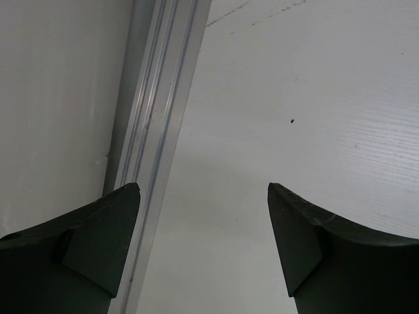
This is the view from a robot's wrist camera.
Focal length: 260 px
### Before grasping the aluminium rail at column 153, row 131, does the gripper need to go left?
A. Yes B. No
A. Yes

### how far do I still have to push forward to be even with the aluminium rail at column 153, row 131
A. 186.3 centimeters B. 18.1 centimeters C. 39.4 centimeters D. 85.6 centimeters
B. 18.1 centimeters

